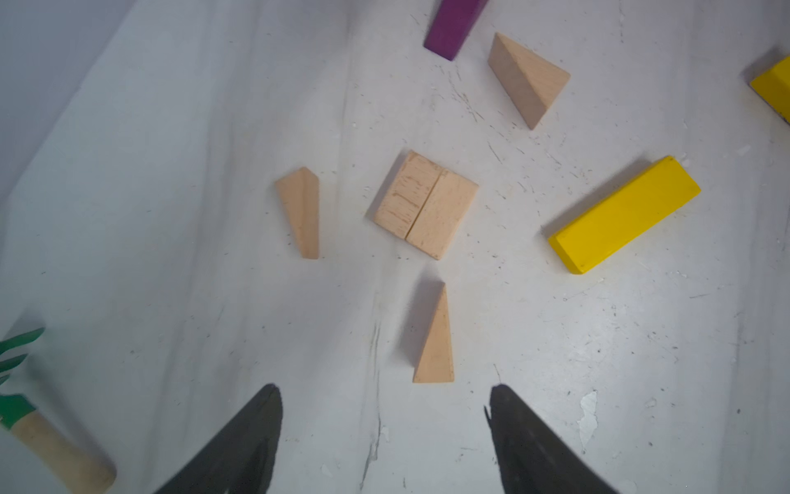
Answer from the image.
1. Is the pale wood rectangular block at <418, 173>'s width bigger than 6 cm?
nope
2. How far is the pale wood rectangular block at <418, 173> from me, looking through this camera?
about 21 cm
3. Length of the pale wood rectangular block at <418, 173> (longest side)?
about 6 cm
